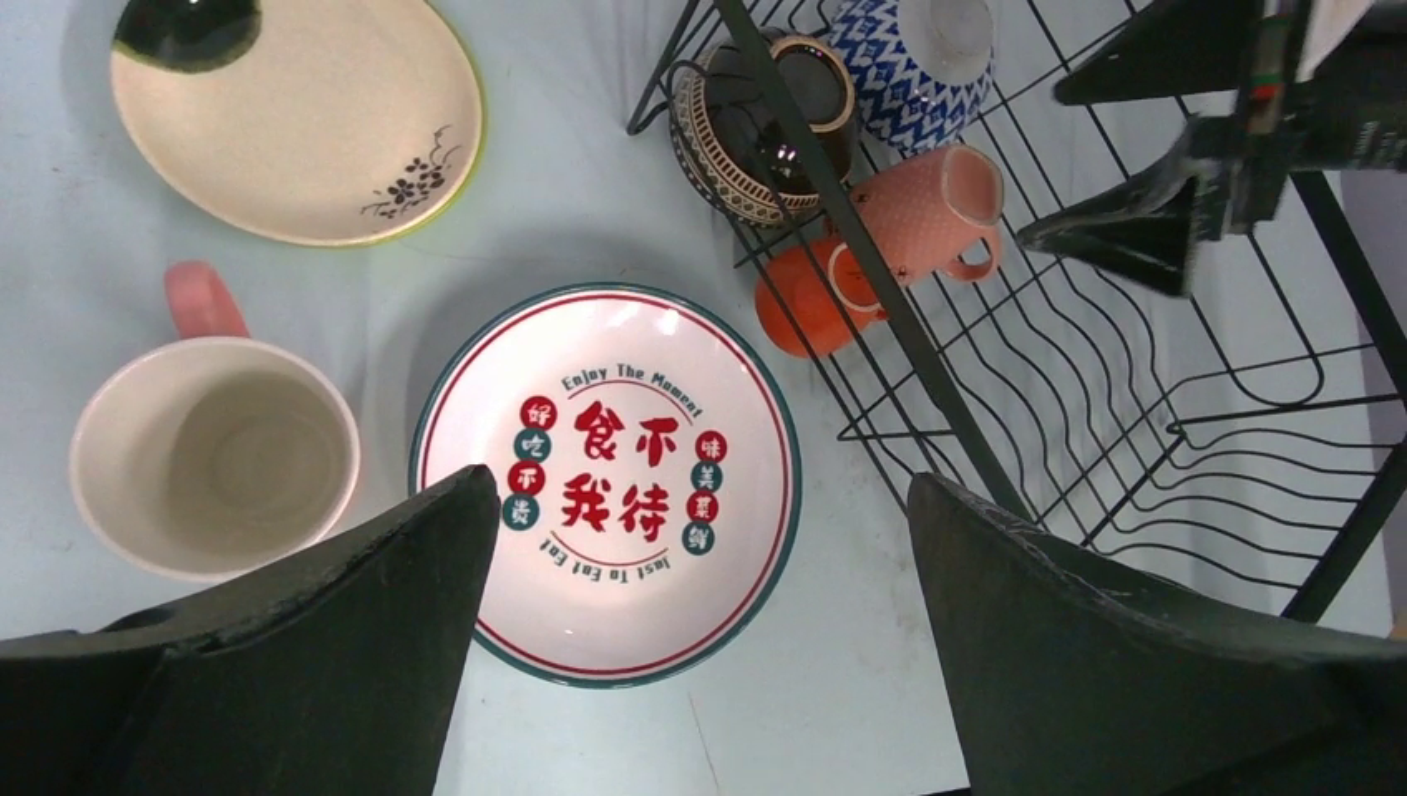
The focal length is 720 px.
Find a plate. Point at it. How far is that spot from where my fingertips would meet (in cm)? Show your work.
Where the fingertips would meet: at (696, 484), depth: about 14.9 cm
Plate: at (608, 397), depth: about 37.5 cm
Forward = object depth - fingertip depth = 37.5 - 14.9 = 22.6 cm
Right of the fingertips: about -5.0 cm
Down from the fingertips: about -1.9 cm
Distance = sqrt(forward^2 + right^2 + down^2) = sqrt(22.6^2 + (-5.0)^2 + (-1.9)^2) = 23.2 cm
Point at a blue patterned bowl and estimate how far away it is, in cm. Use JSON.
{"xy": [916, 50], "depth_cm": 41.9}
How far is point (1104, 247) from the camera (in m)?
0.316
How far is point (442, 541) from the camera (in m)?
0.119
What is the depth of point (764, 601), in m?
0.375
